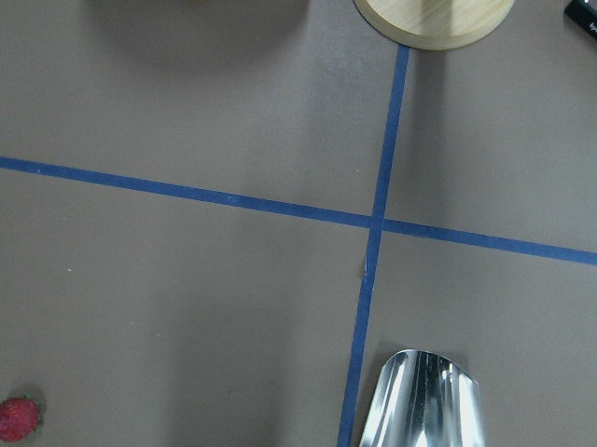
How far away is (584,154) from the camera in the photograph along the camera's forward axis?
35.4 cm

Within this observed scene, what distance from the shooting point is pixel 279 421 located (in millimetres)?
332

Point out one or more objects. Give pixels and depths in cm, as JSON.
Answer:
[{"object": "metal scoop", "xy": [424, 400], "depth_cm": 31.8}]

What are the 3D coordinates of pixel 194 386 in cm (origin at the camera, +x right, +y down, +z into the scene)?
(-8.2, 12.9, 33.7)

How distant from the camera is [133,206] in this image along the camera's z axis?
35.7 cm

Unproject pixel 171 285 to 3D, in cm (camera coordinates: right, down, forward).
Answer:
(-10.4, 5.1, 34.8)

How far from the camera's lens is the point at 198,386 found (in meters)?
0.34

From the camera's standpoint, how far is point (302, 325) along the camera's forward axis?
1.120 feet

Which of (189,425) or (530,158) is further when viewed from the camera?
(530,158)

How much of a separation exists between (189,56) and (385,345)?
293mm

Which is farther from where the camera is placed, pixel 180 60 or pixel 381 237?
pixel 180 60

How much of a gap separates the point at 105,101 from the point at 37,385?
0.24 m

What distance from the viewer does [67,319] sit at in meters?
0.35

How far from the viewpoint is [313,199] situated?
0.35 m

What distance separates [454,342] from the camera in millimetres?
337

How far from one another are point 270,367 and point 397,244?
14.1 cm

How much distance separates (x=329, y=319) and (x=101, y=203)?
0.21 meters
